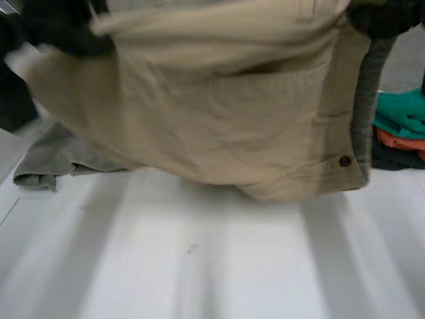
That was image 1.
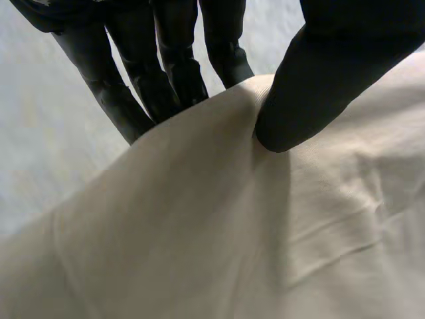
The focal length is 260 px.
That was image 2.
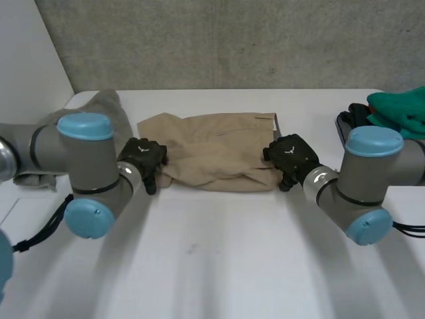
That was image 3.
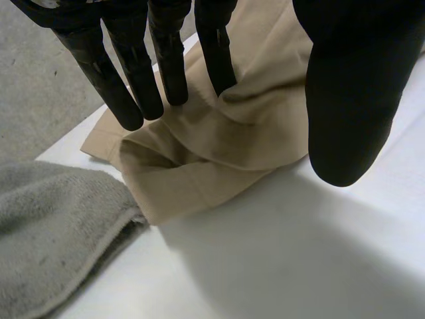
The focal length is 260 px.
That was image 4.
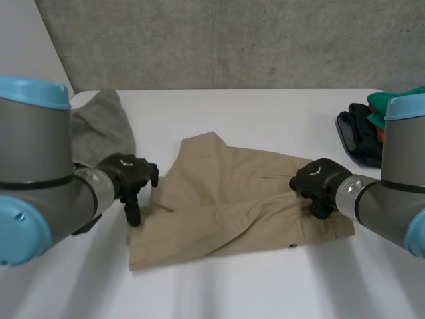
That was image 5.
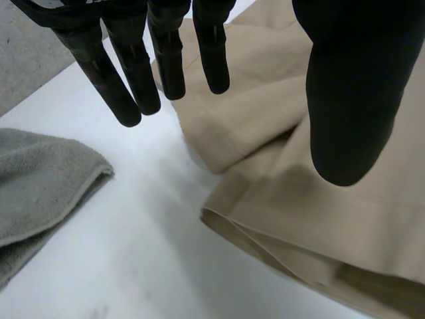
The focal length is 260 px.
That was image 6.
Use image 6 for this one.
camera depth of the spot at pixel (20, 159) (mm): 326
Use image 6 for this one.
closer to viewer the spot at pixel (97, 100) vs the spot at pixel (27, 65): spot at pixel (97, 100)
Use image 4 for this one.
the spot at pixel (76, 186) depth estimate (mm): 222
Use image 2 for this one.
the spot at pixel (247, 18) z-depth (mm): 856
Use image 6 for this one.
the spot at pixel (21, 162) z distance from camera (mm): 327
